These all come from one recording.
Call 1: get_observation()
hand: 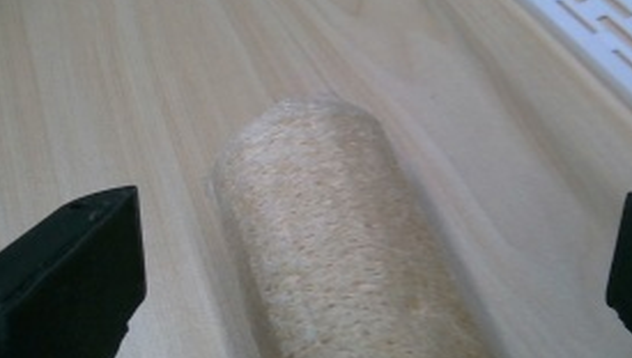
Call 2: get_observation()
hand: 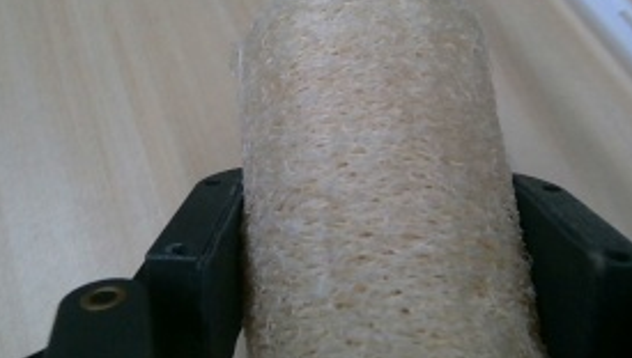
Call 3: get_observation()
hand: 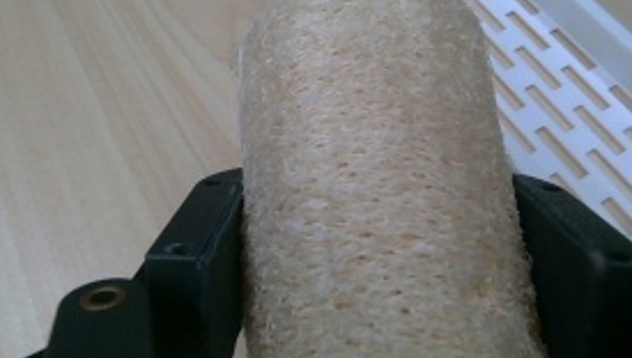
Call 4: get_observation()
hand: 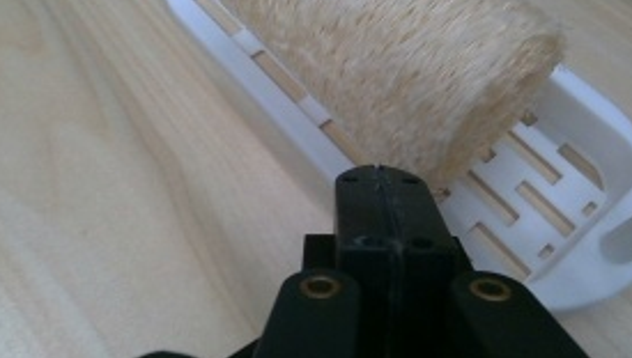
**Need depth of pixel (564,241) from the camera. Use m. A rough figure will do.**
around 0.12 metres

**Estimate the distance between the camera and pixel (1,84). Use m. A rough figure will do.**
around 0.15 metres

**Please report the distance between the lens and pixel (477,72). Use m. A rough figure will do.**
around 0.10 metres

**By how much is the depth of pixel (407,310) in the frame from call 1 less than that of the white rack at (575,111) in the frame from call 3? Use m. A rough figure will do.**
0.08 metres

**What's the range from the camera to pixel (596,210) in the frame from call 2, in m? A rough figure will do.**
around 0.14 metres

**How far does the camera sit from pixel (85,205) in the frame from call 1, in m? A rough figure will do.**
around 0.08 metres

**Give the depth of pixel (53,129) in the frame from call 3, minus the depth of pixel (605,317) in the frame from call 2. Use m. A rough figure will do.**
0.11 metres

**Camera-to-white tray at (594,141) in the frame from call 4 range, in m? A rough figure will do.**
around 0.13 metres

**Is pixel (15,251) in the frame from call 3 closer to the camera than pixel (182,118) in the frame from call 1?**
yes

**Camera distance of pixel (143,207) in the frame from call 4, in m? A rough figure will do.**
around 0.13 metres

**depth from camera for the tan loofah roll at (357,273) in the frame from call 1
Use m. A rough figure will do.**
around 0.10 metres

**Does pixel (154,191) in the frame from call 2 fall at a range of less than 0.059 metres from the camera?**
no

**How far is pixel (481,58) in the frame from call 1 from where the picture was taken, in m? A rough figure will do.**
around 0.19 metres

